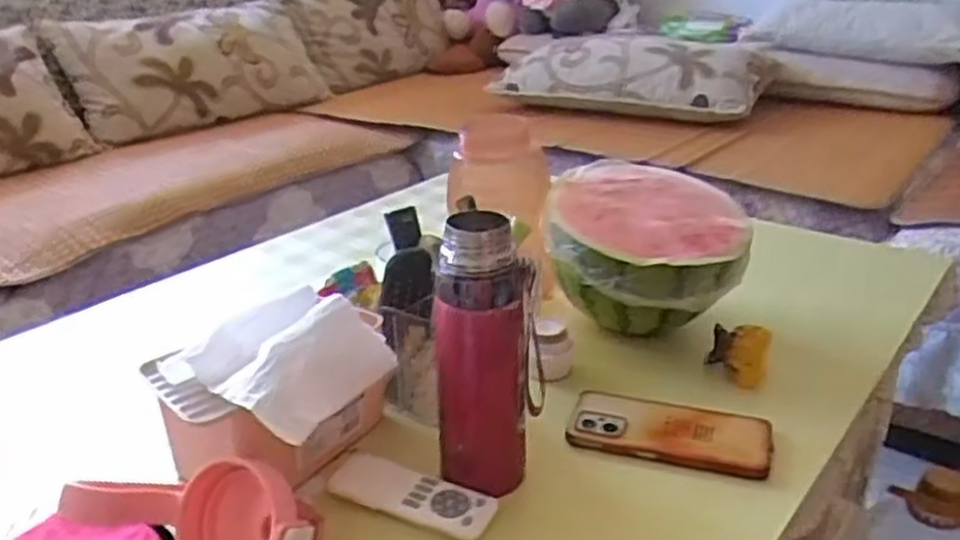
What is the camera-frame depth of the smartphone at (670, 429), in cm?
66.5
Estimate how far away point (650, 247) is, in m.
0.76
